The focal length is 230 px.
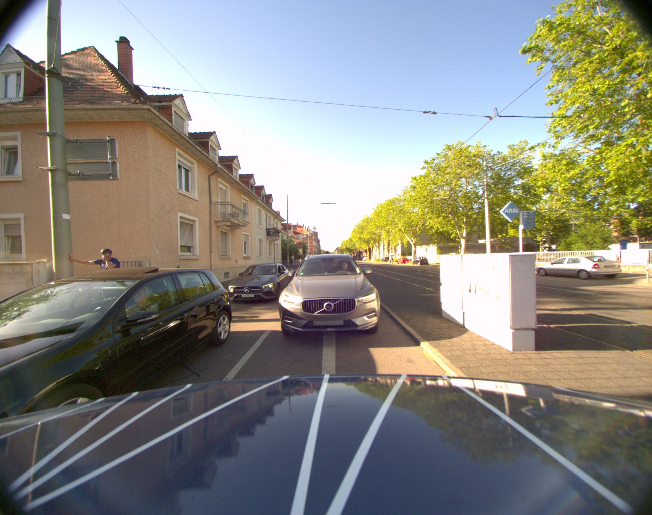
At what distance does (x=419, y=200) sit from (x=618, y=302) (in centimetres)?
2277

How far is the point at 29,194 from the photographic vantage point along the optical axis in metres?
9.20

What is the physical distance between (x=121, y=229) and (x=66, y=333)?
8.21m

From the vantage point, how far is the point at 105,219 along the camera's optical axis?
30.2 feet

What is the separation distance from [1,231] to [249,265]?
42.7ft

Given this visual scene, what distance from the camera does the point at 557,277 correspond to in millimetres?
15988

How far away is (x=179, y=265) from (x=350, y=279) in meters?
9.23

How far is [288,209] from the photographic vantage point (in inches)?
1522

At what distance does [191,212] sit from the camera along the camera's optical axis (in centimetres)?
1219

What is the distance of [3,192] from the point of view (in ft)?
30.2

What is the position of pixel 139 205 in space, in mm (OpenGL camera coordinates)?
(-7535, 2195, -9185)

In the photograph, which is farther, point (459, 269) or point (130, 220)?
point (130, 220)

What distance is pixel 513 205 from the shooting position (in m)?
23.6

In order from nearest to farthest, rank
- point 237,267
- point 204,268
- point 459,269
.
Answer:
point 459,269
point 204,268
point 237,267

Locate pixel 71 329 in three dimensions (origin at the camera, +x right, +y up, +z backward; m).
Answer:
(-3.46, -0.93, -3.10)

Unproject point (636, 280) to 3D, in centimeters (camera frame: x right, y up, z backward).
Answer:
(1707, -112, -1264)

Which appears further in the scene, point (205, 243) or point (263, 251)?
point (263, 251)

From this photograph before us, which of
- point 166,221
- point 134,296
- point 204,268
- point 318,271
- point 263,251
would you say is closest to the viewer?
point 134,296

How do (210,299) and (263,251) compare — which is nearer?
(210,299)

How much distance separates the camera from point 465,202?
2628cm

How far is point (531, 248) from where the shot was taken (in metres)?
40.8

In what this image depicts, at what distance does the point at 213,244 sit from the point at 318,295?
41.1 ft

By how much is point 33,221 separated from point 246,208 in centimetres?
1280
